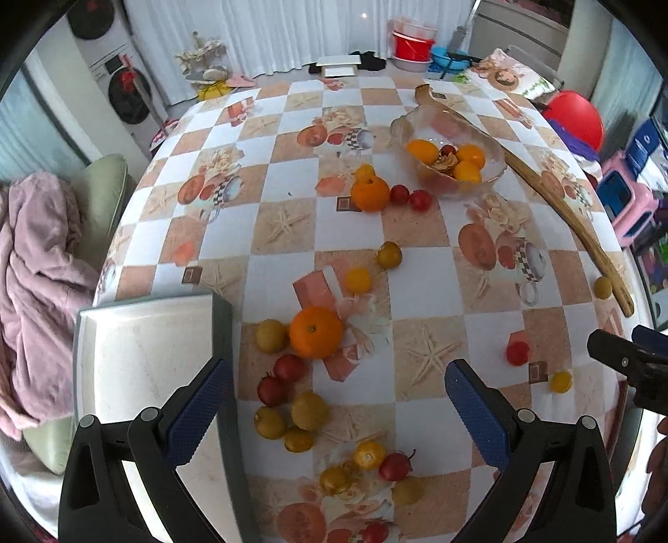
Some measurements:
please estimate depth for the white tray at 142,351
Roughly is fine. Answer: 20cm
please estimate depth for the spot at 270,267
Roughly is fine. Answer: 23cm
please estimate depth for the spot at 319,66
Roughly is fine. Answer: 126cm
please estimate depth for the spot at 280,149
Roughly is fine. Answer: 30cm
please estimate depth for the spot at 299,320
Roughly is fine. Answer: 18cm
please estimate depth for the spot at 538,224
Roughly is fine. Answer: 23cm
